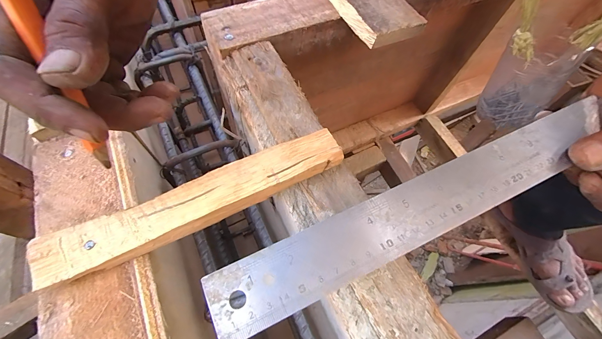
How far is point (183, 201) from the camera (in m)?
0.17
